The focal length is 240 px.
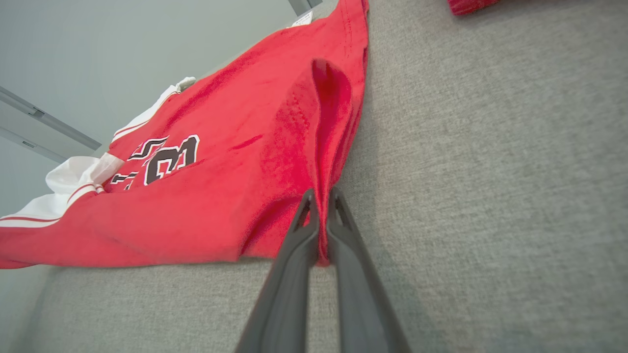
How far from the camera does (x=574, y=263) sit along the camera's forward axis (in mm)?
69

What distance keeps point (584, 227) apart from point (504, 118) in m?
0.048

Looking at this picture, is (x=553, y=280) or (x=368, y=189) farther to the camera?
(x=368, y=189)

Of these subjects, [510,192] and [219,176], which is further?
[219,176]

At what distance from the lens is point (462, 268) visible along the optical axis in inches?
3.25

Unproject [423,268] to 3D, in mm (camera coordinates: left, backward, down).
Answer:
(-40, -88, 34)

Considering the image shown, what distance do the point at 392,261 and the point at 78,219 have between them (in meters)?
0.276

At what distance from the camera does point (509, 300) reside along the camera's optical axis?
0.073m

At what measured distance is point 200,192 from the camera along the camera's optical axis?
0.526 ft

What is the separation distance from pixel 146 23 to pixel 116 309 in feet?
2.209

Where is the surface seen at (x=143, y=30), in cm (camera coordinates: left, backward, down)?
(42.6, -58.8, -36.1)

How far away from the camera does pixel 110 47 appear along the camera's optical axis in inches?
24.54

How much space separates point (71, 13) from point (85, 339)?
75.9 centimetres

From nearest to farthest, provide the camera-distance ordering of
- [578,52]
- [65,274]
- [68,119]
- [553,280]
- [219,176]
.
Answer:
[553,280]
[578,52]
[219,176]
[65,274]
[68,119]

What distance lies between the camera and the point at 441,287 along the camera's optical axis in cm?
8.3

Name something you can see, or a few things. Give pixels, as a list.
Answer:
- garment (324,147)

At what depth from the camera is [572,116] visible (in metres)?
0.086

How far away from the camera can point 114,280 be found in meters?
0.186
